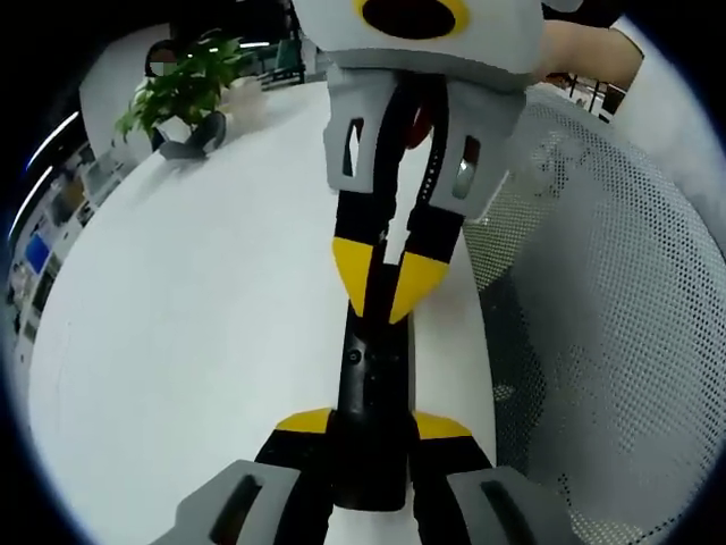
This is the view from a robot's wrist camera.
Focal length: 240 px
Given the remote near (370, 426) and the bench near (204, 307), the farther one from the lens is the bench.
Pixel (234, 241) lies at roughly 0.200 metres from the camera.
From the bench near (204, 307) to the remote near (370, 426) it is 0.157 metres.
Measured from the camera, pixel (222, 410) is 0.118 metres away.
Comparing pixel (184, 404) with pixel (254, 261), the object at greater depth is pixel (254, 261).
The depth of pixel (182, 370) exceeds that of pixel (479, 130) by 0.055 metres.
